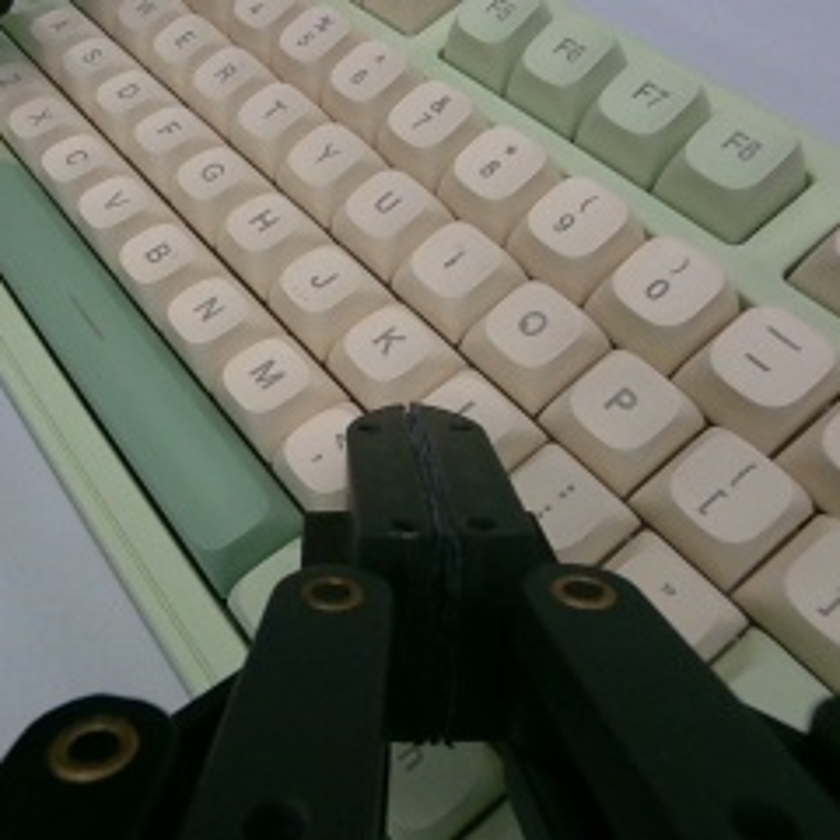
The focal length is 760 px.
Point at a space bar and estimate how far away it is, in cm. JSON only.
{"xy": [222, 498], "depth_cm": 12.1}
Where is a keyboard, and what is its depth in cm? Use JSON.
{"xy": [285, 215], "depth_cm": 14.5}
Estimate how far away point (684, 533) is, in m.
0.11
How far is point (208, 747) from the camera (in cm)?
5.9
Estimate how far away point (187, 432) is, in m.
0.13
